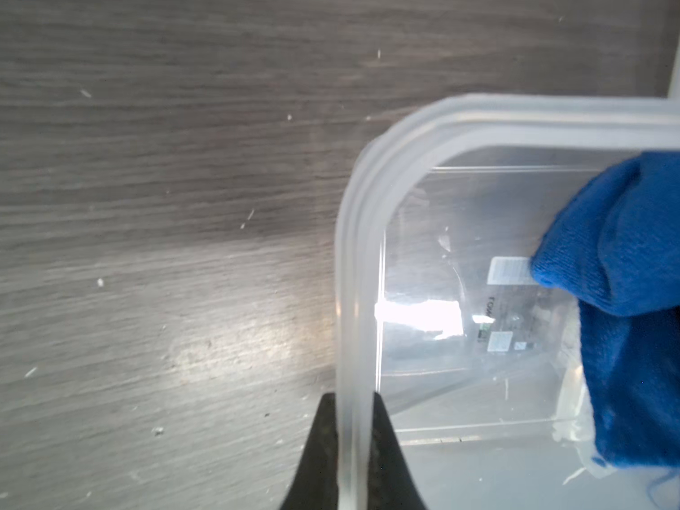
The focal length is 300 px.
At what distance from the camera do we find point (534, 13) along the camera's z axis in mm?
132

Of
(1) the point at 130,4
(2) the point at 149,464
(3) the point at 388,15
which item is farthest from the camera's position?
(2) the point at 149,464

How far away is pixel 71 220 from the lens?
0.108 metres

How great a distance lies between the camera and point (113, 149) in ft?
0.345

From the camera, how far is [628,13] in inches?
5.73

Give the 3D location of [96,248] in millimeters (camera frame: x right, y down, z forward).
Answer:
(-90, -3, 113)

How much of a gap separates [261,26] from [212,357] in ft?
0.421

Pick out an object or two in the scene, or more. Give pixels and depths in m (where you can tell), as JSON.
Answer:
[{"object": "cloth", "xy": [653, 261], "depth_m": 0.099}, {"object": "rectangular lunch box", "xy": [350, 261]}]

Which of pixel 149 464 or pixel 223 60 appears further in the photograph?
pixel 149 464

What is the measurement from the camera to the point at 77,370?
12.4 cm

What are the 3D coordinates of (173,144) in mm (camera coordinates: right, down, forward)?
(-61, -38, 109)

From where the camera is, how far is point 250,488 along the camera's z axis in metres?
0.167

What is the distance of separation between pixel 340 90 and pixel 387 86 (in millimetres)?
20

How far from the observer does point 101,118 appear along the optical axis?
10.1 centimetres

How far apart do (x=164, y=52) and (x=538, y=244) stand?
17.1 centimetres

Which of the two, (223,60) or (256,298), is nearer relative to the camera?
(223,60)

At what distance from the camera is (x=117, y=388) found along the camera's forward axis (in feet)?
0.430
